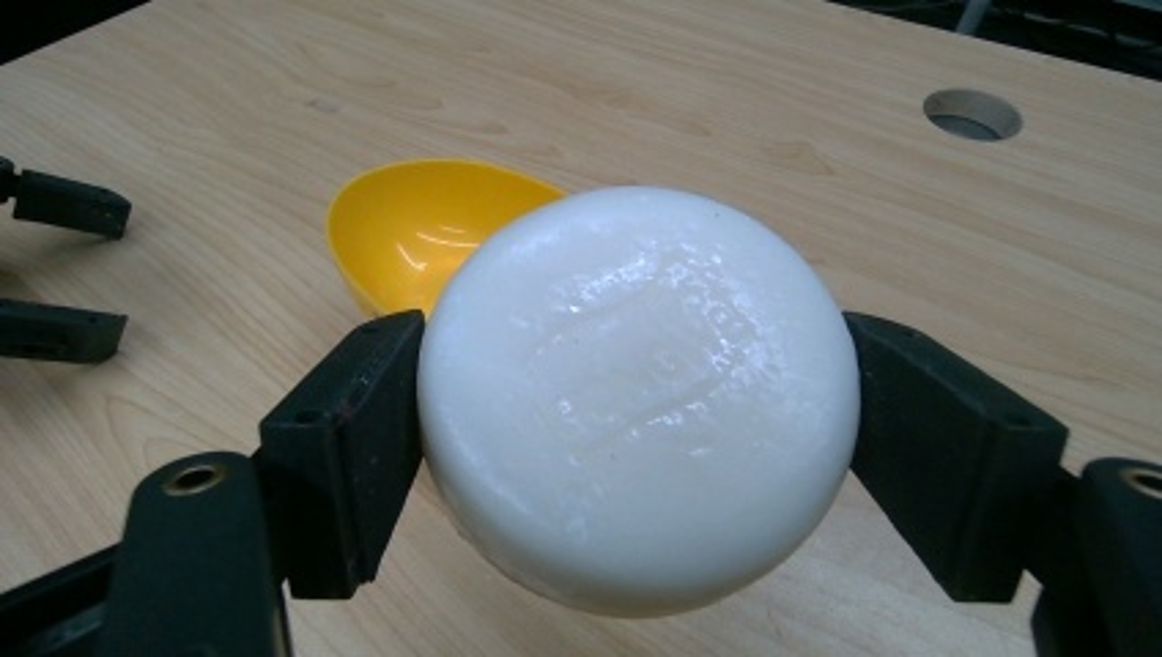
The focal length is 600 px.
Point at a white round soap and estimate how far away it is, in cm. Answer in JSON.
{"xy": [639, 381], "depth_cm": 7.9}
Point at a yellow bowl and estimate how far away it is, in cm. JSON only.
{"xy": [420, 209], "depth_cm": 23.5}
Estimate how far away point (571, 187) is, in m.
0.300
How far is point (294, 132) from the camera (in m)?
0.341
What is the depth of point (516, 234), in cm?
9.0
